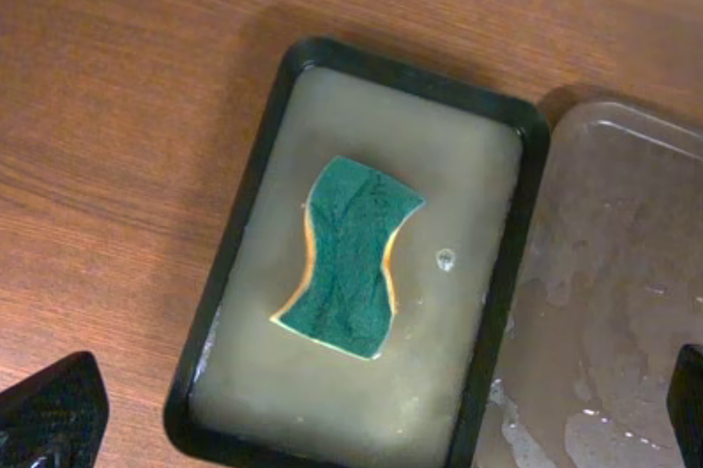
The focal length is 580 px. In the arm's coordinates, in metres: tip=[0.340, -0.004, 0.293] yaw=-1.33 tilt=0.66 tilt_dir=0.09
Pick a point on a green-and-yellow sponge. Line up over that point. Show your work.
Green-and-yellow sponge: pixel (341, 308)
Spot straight below the gripper: (339, 314)
Error right in the image ≈ 0.002 m
Error up in the image ≈ 0.004 m
Image right, in the arm's axes = (cos(yaw), sin(yaw)) = (cos(-1.33), sin(-1.33)) = (0.238, -0.971)
Image up, in the arm's axes = (-sin(yaw), cos(yaw)) = (0.971, 0.238)
Move = error right × image right + error up × image up = 0.002 × (0.238, -0.971) + 0.004 × (0.971, 0.238) = (0.004, -0.001) m
New position = tip + move = (0.340, -0.004) + (0.004, -0.001) = (0.344, -0.005) m
Distance to move = √(0.004² + (-0.001)²) = 0.004 m
Lined up before the move (within 0.02 m)? 0.004 < 0.02, so yes
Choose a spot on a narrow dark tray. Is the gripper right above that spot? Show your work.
Narrow dark tray: pixel (207, 444)
Spot straight below the gripper: (339, 314)
Error right in the image ≈ -0.078 m
Error up in the image ≈ -0.080 m
Image right, in the arm's axes = (cos(yaw), sin(yaw)) = (cos(-1.33), sin(-1.33)) = (0.238, -0.971)
Image up, in the arm's axes = (-sin(yaw), cos(yaw)) = (0.971, 0.238)
Move = error right × image right + error up × image up = -0.078 × (0.238, -0.971) + (-0.080) × (0.971, 0.238) = (-0.096, 0.057) m
New position = tip + move = (0.340, -0.004) + (-0.096, 0.057) = (0.244, 0.053) m
Distance to move = √((-0.096)² + 0.057²) = 0.112 m
Lined up (within 0.02 m)? 0.112 ≥ 0.02, so no
